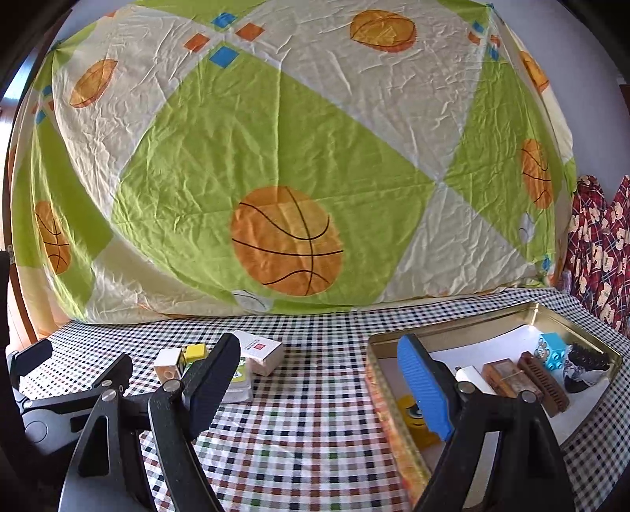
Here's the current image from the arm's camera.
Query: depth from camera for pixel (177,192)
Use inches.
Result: 11.5 in
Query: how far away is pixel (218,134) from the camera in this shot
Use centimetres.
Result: 27.7 cm
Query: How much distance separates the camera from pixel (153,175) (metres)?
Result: 0.279 m
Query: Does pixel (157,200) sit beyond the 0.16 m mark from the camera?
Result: yep
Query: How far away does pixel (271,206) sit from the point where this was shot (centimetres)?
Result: 31.6 cm
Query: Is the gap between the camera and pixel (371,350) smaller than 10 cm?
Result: nope
